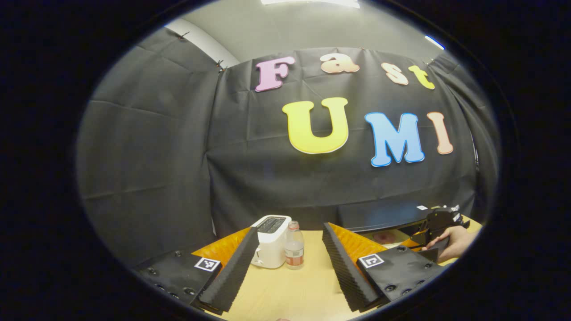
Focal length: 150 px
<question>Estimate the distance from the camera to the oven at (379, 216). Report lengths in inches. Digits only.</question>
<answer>14.4</answer>
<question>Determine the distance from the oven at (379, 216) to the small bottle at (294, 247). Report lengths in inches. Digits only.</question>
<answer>11.7</answer>
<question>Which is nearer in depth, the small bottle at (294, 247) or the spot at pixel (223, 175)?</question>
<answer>small bottle at (294, 247)</answer>
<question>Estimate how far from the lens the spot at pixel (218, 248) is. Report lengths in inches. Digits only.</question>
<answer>3.5</answer>
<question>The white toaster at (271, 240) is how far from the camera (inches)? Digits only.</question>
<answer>14.9</answer>
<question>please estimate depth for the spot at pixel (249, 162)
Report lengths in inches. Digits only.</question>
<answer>30.2</answer>
